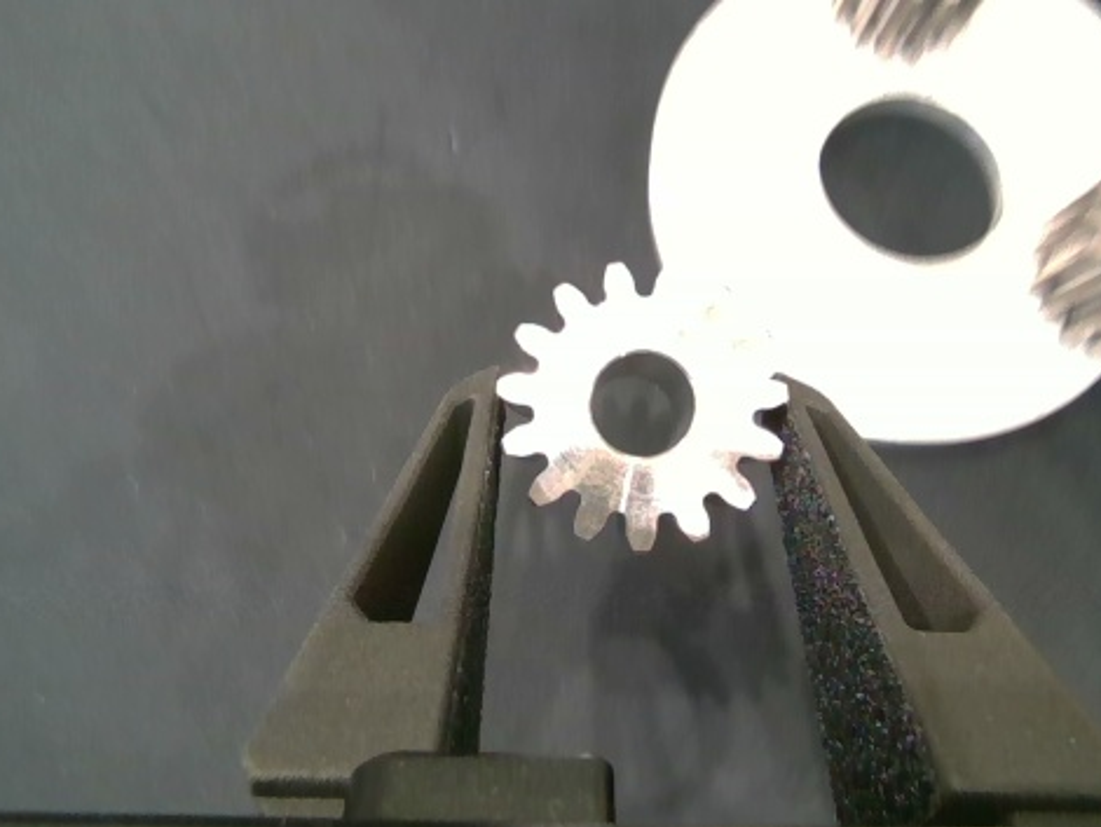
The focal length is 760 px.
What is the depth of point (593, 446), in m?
0.10
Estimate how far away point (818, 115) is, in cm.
20.9
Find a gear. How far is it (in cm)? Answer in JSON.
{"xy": [659, 329], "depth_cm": 10.8}
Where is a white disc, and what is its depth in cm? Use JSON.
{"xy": [914, 336], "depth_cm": 20.0}
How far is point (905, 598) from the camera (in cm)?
8.8
